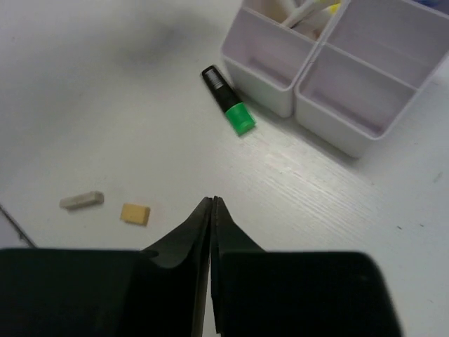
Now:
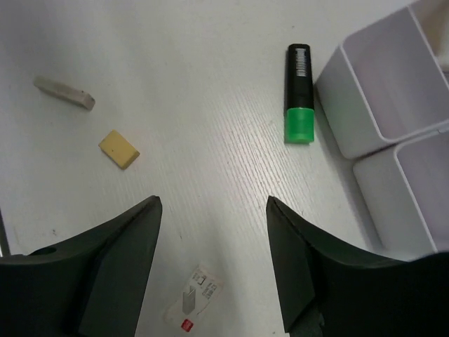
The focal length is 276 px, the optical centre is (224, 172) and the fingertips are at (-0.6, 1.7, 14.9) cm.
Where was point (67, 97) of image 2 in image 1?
[84, 202]
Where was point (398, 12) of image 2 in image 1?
[240, 15]
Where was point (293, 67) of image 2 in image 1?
[211, 85]
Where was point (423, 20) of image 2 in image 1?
[261, 8]
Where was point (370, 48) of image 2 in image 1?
[246, 42]
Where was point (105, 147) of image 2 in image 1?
[125, 217]
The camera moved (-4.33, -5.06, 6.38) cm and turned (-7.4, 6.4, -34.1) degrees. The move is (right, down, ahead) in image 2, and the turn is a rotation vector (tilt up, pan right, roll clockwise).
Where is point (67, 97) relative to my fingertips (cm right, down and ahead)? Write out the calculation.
In image 1: (84, 202)
Lens distortion: small
Corrected for the turn = (84, 202) rotated by (7.4, -6.4, 34.1) degrees = (61, 69)
Disparity in y = 69 − 97 = -28 px
Pixels from centre = 69 − 172 = -103 px
Depth = (focal length × move down − pixels from centre × move ahead) / disparity = (276 × (-5.06) − (-103) × 6.38) / (-28) = (-1396.56 − (-657.14)) / (-28) = -739.42 / (-28) = 26.4 cm
Right of the camera ≈ -15.2 cm
Down from the camera ≈ -7.3 cm
From the fingertips = (right, down, depth) − fingertips = (-15.2, -7.3, 26.4) − (-0.6, 1.7, 14.9) = (-14.6, -9.0, 11.5) cm
Between the fingers? no
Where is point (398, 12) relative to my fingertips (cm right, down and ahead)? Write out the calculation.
In image 1: (240, 15)
Lens distortion: small
Corrected for the turn = (240, 15) rotated by (7.4, -6.4, 34.1) degrees = (312, 0)
Disparity in x = 312 − 398 = -86 px
Pixels from centre = 312 − 224 = 88 px
Depth = (focal length × move right − pixels from centre × move ahead) / disparity = (276 × (-4.33) − 88 × 6.38) / (-86) = (-1195.08 − 561.44) / (-86) = -1756.52 / (-86) = 20.4 cm
Right of the camera ≈ 13.0 cm
Down from the camera ≈ -11.9 cm
From the fingertips = (right, down, depth) − fingertips = (13.0, -11.9, 20.4) − (-0.6, 1.7, 14.9) = (13.6, -13.6, 5.5) cm
Between the fingers? no
